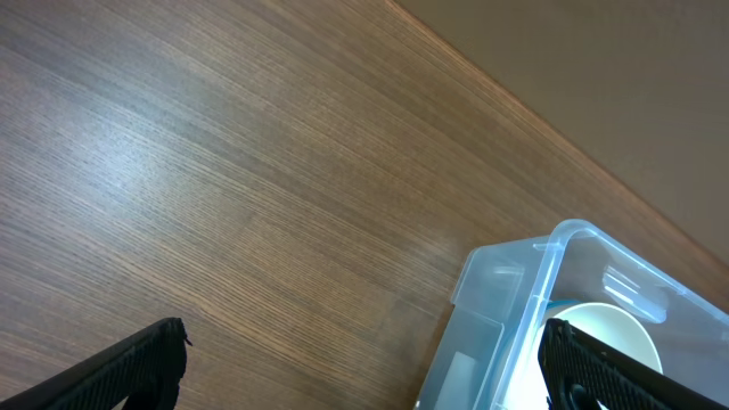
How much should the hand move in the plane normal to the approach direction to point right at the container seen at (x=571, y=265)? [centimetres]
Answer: 18.9 cm right, 12.5 cm down
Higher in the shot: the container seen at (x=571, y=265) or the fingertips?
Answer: the container seen at (x=571, y=265)
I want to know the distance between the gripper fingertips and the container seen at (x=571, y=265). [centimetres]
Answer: ~30.7 cm
